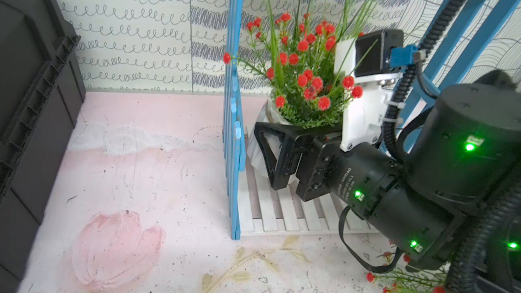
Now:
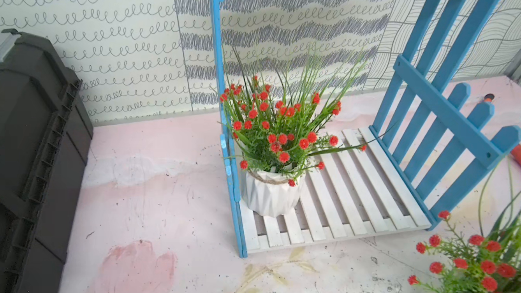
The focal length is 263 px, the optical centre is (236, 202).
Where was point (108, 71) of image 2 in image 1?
[109, 34]
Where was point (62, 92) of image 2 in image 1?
[57, 42]
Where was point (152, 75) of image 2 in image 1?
[155, 46]
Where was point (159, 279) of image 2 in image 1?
[143, 252]
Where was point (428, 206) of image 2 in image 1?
hidden
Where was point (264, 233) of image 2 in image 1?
[259, 217]
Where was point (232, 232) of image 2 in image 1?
[225, 212]
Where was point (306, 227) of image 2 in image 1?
[302, 216]
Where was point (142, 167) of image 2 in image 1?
[135, 138]
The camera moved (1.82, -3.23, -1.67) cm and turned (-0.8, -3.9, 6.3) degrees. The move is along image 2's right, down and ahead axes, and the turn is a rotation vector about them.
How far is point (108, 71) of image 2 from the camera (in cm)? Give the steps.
Same point in image 1: (109, 34)
Lens distortion: small, but non-square pixels can throw off triangulation
Depth ~ 51.0 cm
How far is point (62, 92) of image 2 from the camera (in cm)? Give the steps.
Same point in image 1: (57, 42)
Lens distortion: small, but non-square pixels can throw off triangulation
Depth ~ 41.9 cm
